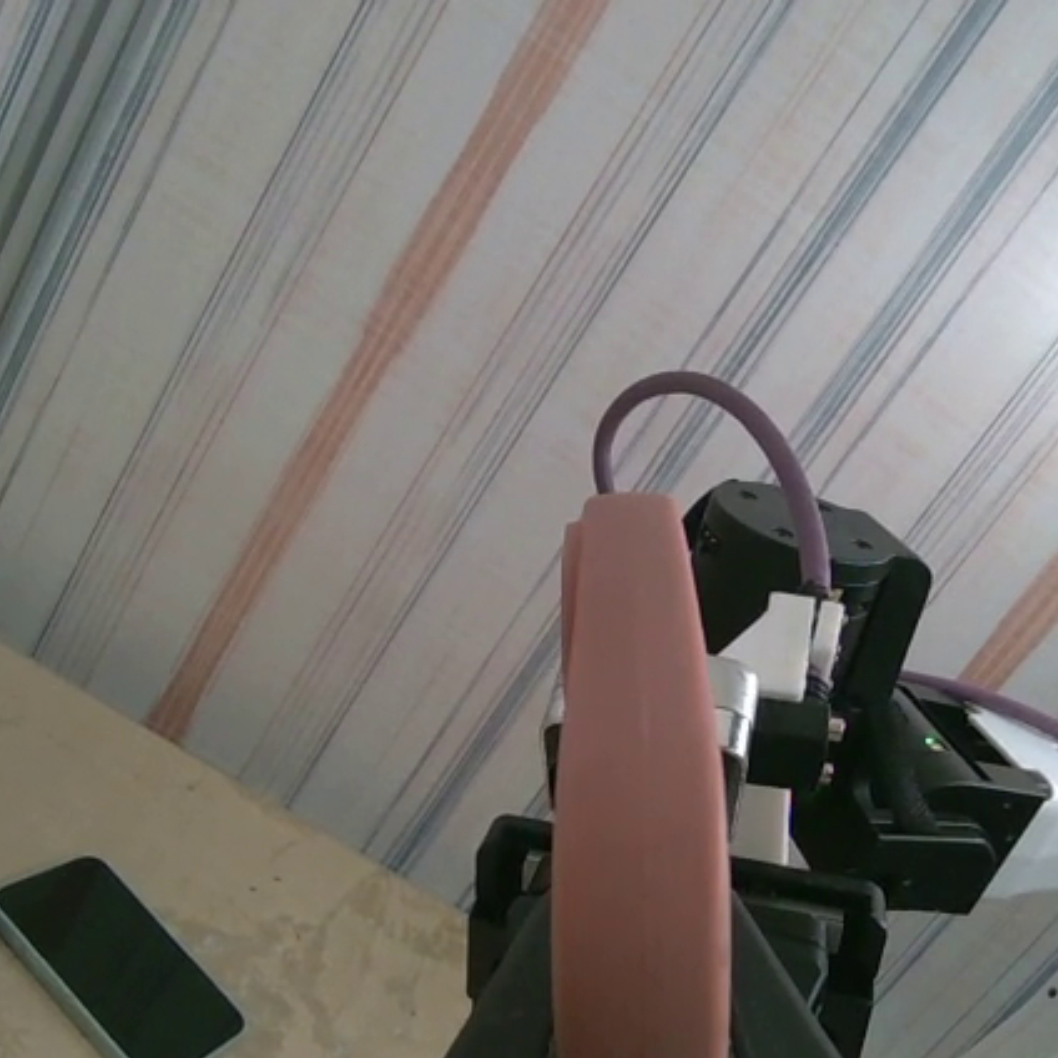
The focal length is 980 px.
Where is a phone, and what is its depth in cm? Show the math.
Location: (76, 924)
Edges: (66, 1010), (161, 926)
Apparent size = sqrt((161 - 66)^2 + (1010 - 926)^2) = 127 px
Real size: about 7.0 cm
Depth = focal length * real size / apparent size = 980 * 7.0 / 127 = 54.0 cm
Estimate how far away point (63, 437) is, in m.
0.734
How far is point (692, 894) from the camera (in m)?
0.065
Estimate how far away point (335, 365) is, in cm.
71.4
